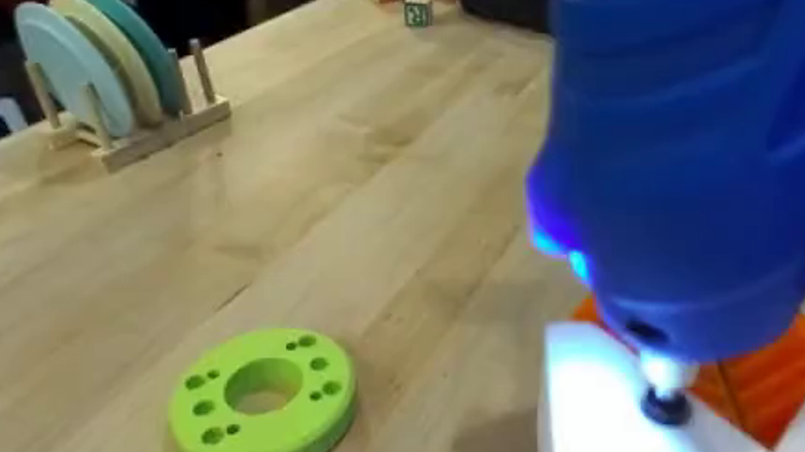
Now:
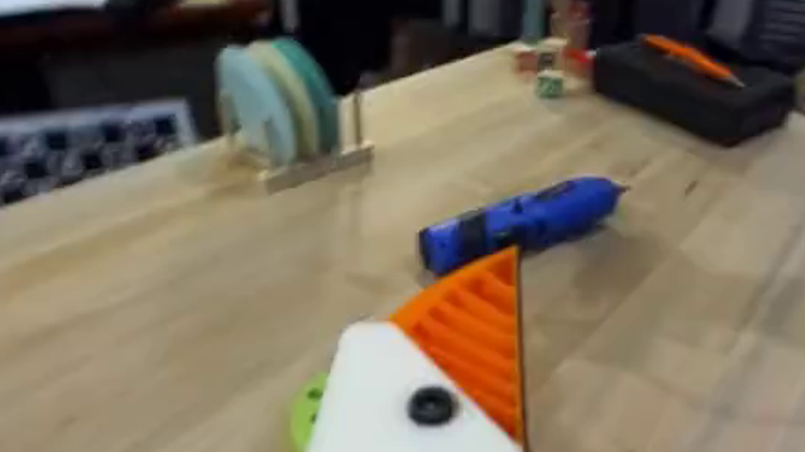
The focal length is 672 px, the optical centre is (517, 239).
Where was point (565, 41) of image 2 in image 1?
out of view
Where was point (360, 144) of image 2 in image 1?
[213, 103]
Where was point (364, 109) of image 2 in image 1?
[211, 63]
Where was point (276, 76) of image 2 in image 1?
[89, 33]
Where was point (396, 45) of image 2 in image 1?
[252, 5]
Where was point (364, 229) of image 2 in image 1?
[231, 194]
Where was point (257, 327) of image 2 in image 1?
[116, 322]
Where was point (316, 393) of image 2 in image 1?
[194, 382]
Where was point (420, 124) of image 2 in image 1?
[279, 72]
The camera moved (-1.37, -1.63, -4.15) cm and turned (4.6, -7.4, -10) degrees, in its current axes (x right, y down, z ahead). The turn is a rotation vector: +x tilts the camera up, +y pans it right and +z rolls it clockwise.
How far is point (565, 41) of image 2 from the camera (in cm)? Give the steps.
Match in image 1: out of view, so can't triangulate
Depth by eye ≈ 104.2 cm
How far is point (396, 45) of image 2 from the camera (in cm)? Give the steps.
Match in image 1: (252, 5)
Lens distortion: small
Without the rotation = (252, 5) rotated by (-4.6, 7.4, 10) degrees = (390, 39)
Disparity in x = 390 - 396 = -6 px, too small to triangulate
Depth by eye ≈ 264.4 cm
